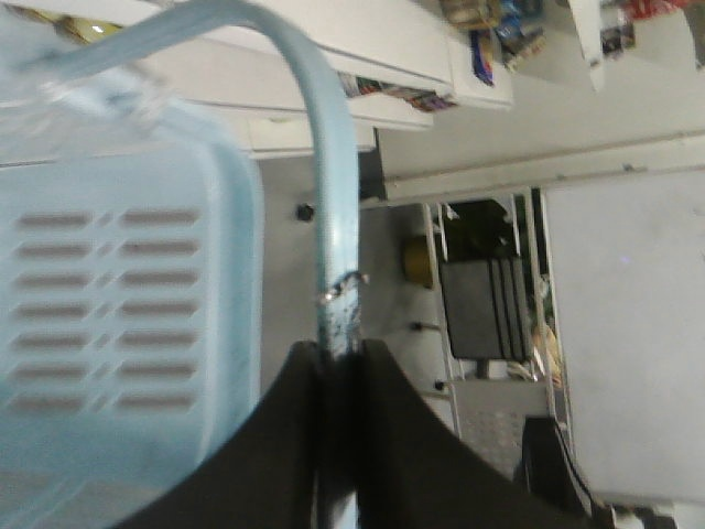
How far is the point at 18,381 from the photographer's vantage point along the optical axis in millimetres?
306

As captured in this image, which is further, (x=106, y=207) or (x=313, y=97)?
(x=106, y=207)

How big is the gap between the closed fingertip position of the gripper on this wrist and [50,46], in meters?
0.179

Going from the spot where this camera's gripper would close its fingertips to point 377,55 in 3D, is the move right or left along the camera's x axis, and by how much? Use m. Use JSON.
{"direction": "right", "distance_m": 0.059}

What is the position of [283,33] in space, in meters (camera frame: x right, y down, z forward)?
(-0.013, -0.048, 0.124)

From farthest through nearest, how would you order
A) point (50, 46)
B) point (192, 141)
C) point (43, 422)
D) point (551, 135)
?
point (551, 135) → point (43, 422) → point (192, 141) → point (50, 46)

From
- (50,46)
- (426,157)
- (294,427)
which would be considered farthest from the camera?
(426,157)

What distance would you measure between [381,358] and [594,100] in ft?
7.019

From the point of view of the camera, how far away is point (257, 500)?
0.063 m

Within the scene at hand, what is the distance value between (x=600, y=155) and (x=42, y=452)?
2.015 m

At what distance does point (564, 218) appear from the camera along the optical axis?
1780 millimetres

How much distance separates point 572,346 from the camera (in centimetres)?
184.8

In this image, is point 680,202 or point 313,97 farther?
point 680,202

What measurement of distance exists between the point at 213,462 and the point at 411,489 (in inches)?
1.04

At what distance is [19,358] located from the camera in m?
0.305

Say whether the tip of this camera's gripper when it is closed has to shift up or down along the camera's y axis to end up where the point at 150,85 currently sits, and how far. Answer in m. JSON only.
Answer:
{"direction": "up", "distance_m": 0.099}

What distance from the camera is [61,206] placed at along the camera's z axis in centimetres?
30.1

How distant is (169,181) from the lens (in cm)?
29.5

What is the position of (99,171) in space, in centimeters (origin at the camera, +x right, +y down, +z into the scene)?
(-13.1, -3.9, 29.8)

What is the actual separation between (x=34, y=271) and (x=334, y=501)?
266 millimetres

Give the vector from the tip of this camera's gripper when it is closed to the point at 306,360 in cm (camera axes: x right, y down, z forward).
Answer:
(-0.6, -0.8, -1.7)

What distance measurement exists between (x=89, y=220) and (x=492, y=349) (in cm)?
183.6

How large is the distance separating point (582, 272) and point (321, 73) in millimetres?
1855

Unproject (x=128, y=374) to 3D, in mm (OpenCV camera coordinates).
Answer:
(-116, 72, 302)

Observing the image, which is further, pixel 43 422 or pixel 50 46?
pixel 43 422

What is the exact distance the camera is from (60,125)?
0.245 m

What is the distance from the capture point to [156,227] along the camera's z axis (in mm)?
301
